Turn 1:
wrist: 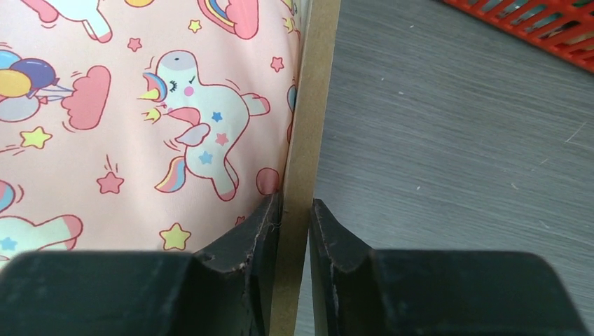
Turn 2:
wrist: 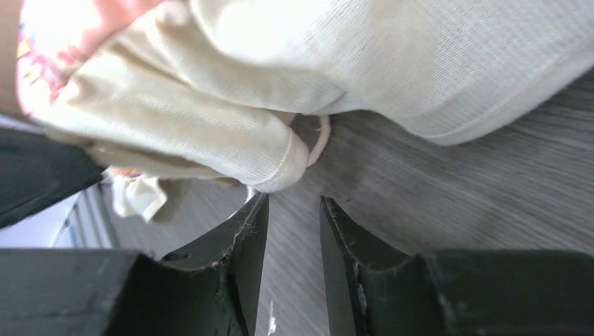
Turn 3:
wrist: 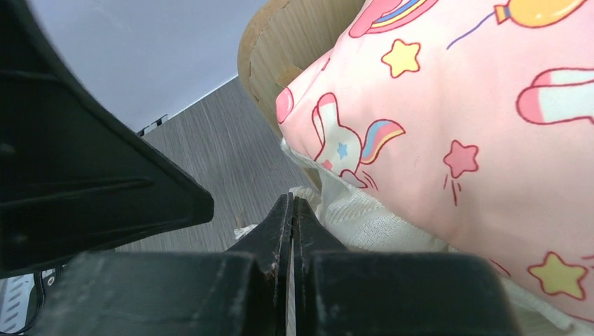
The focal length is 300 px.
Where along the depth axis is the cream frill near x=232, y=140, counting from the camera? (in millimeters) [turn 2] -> The cream frill near x=232, y=140 is at a depth of 117 mm.
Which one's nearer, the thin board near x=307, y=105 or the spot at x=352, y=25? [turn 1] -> Of the thin board near x=307, y=105 and the spot at x=352, y=25, the lower depth value goes to the thin board near x=307, y=105.
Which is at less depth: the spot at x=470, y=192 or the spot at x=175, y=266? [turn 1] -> From the camera's viewpoint, the closer of the spot at x=470, y=192 and the spot at x=175, y=266 is the spot at x=175, y=266.
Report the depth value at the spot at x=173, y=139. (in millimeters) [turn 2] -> The camera is separated from the spot at x=173, y=139 by 110 mm.
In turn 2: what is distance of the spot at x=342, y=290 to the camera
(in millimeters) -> The distance from the camera to the spot at x=342, y=290 is 72 mm.
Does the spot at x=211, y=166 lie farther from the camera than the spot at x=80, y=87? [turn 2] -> Yes.
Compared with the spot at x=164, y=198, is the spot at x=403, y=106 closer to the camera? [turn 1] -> No.
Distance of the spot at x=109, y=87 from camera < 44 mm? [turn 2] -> No.
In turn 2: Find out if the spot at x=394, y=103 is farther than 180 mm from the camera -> No.
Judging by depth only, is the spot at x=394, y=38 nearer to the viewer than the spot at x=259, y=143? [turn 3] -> Yes.
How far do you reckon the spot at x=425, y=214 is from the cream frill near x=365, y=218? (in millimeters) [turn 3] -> The actual distance between the spot at x=425, y=214 and the cream frill near x=365, y=218 is close to 19 mm.
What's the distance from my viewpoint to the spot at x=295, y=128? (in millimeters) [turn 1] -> The camera is separated from the spot at x=295, y=128 by 132 mm.
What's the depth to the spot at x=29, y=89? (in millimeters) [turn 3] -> Looking through the camera, the spot at x=29, y=89 is about 93 mm away.
